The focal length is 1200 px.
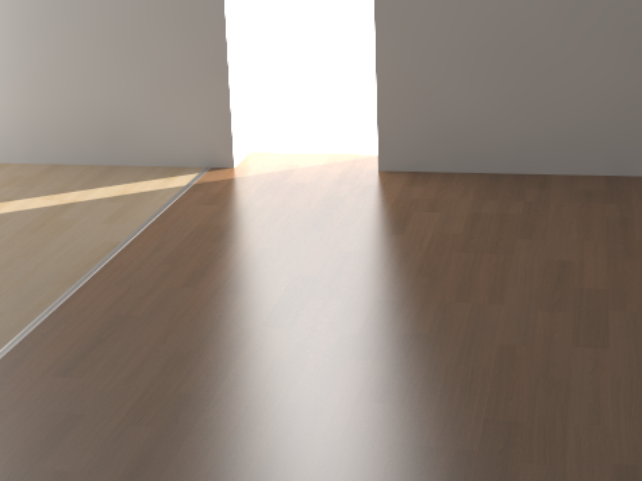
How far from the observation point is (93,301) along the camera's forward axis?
415 centimetres

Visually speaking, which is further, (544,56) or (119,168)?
(119,168)

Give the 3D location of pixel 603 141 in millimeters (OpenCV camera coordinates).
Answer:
(1226, -440, 5400)

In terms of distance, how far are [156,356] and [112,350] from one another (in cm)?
15

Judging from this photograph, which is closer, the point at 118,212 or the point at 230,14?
the point at 118,212

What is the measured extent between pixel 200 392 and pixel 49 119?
2864 millimetres

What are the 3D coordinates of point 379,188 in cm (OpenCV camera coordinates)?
(25, -23, 538)

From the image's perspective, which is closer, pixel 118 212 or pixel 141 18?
pixel 118 212

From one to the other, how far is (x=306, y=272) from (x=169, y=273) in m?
0.50

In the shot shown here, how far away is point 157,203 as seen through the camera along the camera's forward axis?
527cm

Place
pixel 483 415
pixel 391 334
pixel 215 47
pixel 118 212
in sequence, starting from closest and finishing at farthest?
pixel 483 415 → pixel 391 334 → pixel 118 212 → pixel 215 47

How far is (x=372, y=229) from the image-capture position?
4.83m

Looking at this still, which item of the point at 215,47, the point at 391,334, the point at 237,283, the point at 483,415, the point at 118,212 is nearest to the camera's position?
the point at 483,415

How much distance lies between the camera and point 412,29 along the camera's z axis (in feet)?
17.7

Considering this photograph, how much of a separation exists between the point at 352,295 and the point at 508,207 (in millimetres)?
1157

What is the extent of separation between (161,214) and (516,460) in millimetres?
2441

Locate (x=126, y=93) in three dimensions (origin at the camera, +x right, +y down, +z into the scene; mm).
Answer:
(-952, -718, 5793)

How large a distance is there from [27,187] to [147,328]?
196cm

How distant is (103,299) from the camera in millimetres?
4176

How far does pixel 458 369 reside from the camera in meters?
3.57

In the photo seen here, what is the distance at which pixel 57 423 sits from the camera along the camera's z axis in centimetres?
329

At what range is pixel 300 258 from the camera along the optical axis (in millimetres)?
4522

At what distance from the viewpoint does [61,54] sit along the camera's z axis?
579cm
